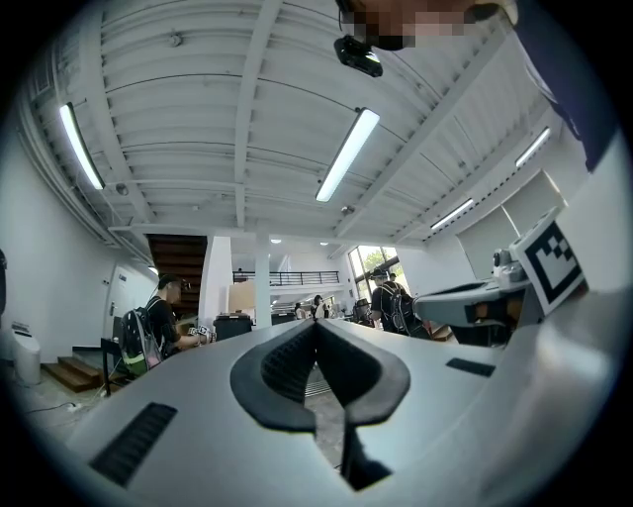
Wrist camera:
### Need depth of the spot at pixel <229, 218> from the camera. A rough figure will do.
About 2.2 m.

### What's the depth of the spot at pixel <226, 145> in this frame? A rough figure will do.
About 1.2 m.

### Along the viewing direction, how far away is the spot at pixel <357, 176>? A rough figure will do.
About 1.9 m.

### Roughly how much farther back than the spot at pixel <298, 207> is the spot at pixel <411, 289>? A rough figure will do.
About 2.4 m.

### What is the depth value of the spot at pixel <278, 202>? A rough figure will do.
About 2.2 m.

